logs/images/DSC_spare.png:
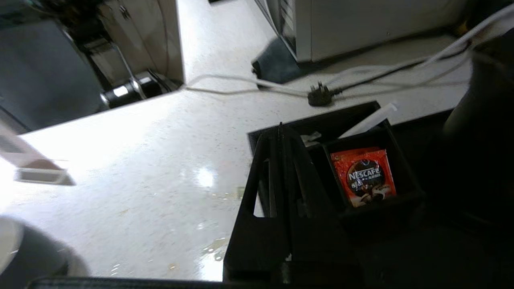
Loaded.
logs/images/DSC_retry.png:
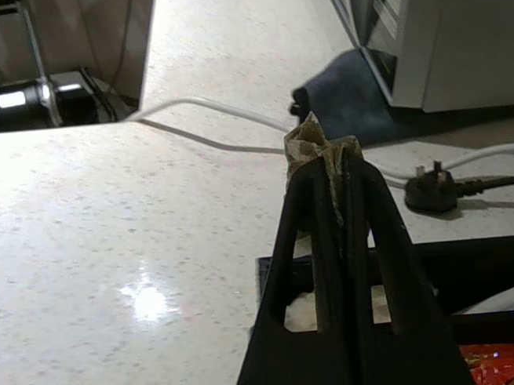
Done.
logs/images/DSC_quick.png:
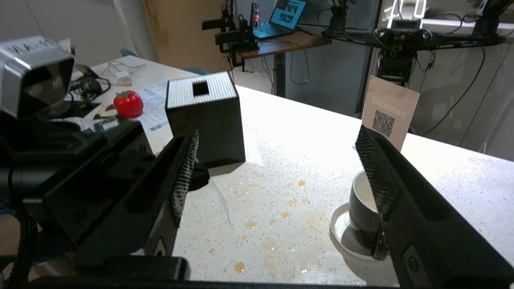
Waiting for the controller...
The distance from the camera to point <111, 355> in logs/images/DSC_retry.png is 306mm.
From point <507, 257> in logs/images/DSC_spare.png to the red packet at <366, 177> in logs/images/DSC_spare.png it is 154mm.
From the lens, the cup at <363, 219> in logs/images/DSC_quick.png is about 337mm away.
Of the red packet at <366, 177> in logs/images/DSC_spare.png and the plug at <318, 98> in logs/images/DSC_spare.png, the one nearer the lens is the red packet.
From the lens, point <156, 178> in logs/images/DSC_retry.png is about 418mm away.
